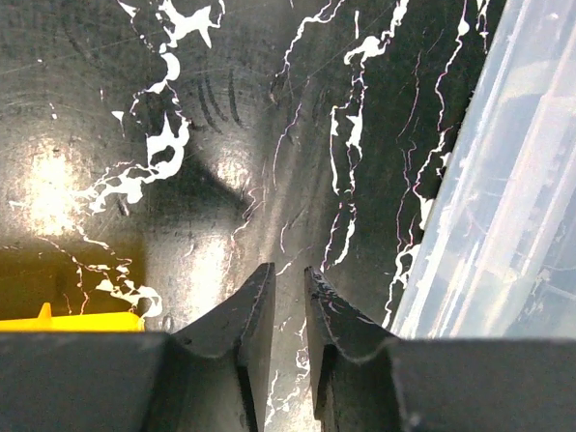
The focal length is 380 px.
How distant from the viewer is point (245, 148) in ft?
0.568

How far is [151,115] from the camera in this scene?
0.509 ft

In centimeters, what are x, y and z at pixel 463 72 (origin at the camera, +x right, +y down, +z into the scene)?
(9.6, -7.8, 20.4)

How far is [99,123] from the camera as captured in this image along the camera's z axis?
149mm

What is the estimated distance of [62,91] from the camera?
14.2cm

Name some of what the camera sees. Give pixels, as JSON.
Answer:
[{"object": "lid", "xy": [525, 182]}]

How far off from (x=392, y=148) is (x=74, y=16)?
0.152 metres

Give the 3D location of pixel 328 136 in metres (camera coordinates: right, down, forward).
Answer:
(0.020, -0.039, 0.186)

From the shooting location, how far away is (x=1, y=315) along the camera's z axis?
15.7 centimetres

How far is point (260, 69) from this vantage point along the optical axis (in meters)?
0.165

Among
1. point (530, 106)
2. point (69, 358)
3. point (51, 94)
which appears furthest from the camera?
point (530, 106)

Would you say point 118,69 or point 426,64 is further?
point 426,64

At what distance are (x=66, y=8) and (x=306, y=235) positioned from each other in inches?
5.41

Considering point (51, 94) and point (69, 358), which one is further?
point (51, 94)

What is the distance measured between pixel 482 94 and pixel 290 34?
0.119 m

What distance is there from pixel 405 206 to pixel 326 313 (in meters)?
0.139

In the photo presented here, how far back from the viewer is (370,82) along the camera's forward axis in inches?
7.32

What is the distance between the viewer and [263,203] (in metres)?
0.184
